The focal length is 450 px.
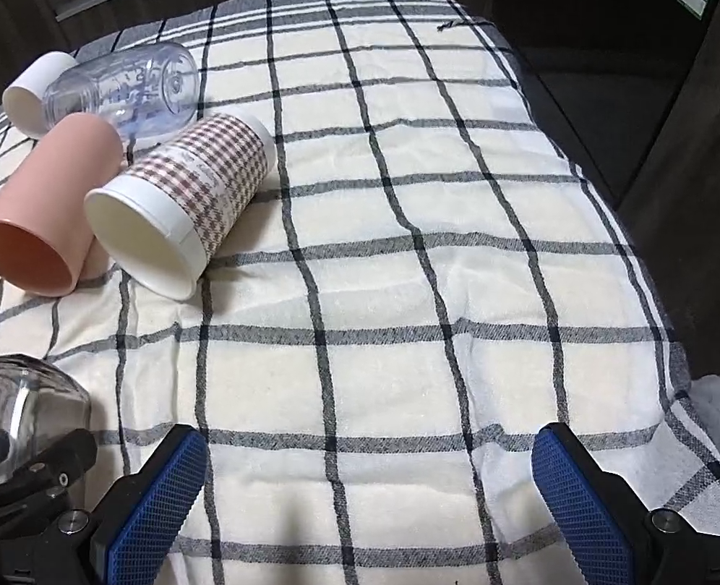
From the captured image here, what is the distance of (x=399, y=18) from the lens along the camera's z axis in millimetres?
362

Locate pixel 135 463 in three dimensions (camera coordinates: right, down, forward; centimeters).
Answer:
(-10.9, 8.1, 18.4)

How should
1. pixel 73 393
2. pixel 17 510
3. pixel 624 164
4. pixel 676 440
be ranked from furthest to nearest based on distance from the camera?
pixel 624 164 → pixel 73 393 → pixel 676 440 → pixel 17 510

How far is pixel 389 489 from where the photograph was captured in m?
0.175

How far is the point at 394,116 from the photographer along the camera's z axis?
0.288m

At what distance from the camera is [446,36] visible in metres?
0.342

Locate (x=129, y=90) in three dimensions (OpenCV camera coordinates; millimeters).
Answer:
(-160, -140, 255)

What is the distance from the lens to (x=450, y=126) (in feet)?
0.920

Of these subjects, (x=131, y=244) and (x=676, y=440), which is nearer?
(x=676, y=440)

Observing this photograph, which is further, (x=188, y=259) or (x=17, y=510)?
(x=188, y=259)

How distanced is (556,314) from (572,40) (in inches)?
25.48

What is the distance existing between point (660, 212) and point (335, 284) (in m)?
0.495

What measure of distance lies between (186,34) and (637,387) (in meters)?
0.496

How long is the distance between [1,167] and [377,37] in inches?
14.97

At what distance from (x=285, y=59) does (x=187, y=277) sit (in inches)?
9.17

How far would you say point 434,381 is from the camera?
19.7 cm

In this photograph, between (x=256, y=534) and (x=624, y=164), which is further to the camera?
(x=624, y=164)

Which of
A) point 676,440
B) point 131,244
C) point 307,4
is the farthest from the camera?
point 307,4

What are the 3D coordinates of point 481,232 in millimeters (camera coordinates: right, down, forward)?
(66, -33, 235)

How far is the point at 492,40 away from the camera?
1.110 ft

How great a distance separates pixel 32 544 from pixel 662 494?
0.202 meters

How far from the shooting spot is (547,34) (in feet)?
2.236

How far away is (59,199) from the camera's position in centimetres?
20.5
